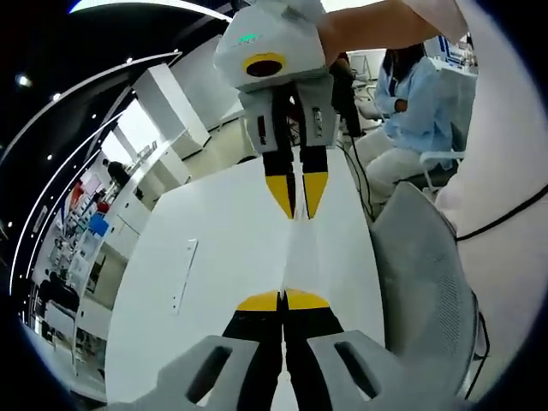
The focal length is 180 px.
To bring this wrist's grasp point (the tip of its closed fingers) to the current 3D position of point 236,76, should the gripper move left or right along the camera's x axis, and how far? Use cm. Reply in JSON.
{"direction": "left", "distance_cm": 2.7}

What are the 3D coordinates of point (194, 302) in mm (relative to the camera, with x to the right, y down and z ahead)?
(-255, 290, 448)

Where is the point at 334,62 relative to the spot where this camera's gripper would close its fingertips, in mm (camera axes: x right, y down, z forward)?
(54, -185, 0)

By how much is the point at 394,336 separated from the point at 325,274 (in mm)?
221

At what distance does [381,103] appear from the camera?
0.721m

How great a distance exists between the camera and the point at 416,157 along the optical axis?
0.635 meters

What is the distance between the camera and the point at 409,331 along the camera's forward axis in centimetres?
20.8

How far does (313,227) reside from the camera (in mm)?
485

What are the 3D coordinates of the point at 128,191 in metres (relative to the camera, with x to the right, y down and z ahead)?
(-2.304, -0.226, 2.046)

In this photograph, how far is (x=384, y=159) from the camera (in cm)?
76.1

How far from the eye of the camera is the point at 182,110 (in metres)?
3.211

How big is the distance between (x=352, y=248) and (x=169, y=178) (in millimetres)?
3067

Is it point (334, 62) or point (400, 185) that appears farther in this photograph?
point (400, 185)

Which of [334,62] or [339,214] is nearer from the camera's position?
[334,62]

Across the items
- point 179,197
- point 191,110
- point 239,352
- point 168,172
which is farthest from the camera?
point 191,110

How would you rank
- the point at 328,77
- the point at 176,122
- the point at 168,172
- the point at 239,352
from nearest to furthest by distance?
the point at 239,352, the point at 328,77, the point at 168,172, the point at 176,122

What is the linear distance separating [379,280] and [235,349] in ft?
1.320

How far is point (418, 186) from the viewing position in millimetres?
709

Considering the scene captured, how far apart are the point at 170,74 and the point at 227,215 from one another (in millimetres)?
4496

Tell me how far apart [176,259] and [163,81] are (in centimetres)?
418.0

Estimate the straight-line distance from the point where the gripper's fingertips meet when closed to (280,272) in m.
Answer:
0.327

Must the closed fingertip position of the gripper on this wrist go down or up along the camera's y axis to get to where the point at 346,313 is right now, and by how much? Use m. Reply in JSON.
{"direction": "down", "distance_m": 0.169}

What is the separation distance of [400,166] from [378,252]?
1.819 ft

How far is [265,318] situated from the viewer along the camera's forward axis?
7.2cm

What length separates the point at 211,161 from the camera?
3.053 metres

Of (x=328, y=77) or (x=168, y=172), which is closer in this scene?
(x=328, y=77)

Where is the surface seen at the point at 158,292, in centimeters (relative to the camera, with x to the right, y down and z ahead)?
(-45.7, 32.6, 52.0)
